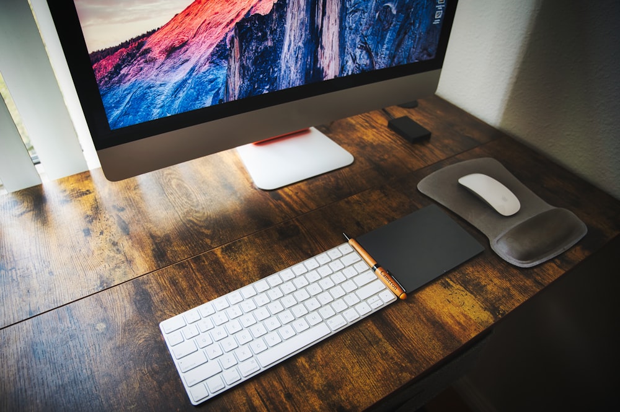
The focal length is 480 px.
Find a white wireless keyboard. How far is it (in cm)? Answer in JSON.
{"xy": [271, 321], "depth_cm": 55.9}
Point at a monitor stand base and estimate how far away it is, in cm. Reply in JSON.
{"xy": [292, 158], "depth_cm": 79.8}
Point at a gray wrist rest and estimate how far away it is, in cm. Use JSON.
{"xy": [502, 230], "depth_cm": 68.2}
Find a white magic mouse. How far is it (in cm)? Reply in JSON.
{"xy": [491, 193], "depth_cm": 72.1}
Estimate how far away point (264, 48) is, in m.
0.632
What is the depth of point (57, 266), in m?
0.614
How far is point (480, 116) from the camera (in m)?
0.947
